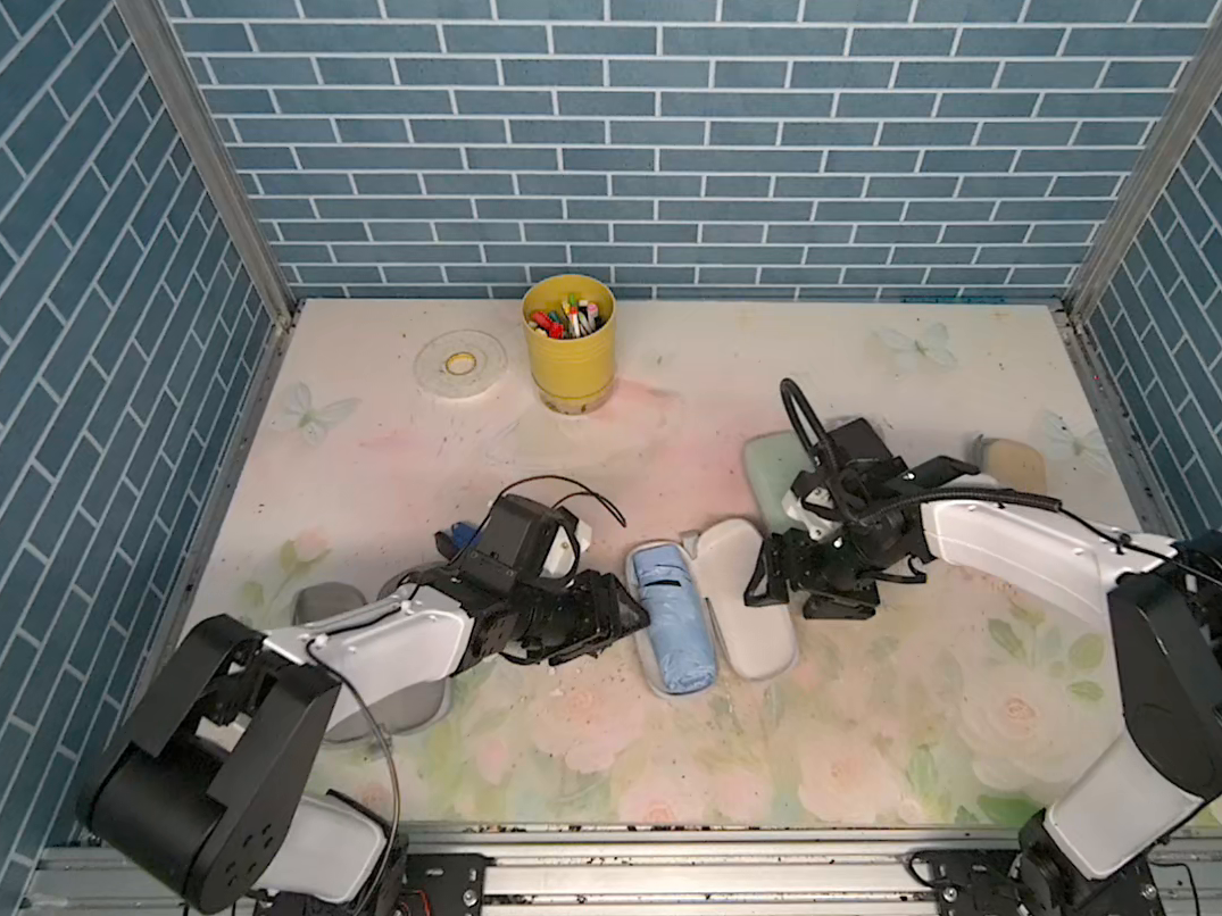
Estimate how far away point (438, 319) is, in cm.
122.9
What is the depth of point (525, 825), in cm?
81.6
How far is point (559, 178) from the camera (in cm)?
110.3
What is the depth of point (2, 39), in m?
0.740
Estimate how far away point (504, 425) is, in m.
1.099
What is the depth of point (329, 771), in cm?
82.5
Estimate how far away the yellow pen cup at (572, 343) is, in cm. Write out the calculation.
Edges: (528, 343), (616, 343)
Physical span ≈ 10.6 cm
Span in the image = 616 − 528 = 88 px
Focal length ≈ 840 px
Depth = focal length × physical span / span in the image = 840 × 10.6 / 88 = 101.2 cm
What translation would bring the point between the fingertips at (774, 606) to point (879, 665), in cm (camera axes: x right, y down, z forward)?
11.3, 6.6, 0.9
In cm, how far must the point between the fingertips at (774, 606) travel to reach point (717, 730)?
13.7
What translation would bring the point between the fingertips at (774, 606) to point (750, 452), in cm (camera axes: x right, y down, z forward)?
-0.8, -15.0, 14.2
